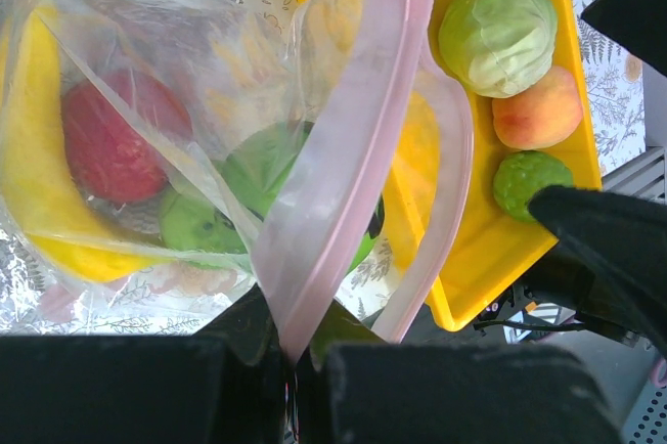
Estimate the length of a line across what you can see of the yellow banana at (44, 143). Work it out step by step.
Actual size ≈ 15.1 cm
Endpoints: (1, 36), (101, 282)
Apparent size = sqrt((101 - 1)^2 + (282 - 36)^2) = 266 px
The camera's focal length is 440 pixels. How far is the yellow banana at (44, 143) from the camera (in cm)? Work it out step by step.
Distance from the camera = focal length * actual size / apparent size = 440 * 15.1 / 266 = 25.0 cm
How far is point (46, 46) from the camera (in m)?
0.23
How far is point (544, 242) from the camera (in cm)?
43.0
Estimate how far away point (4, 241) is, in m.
0.27
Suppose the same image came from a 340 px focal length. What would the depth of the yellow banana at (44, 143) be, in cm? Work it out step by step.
Distance from the camera = focal length * actual size / apparent size = 340 * 15.1 / 266 = 19.3 cm
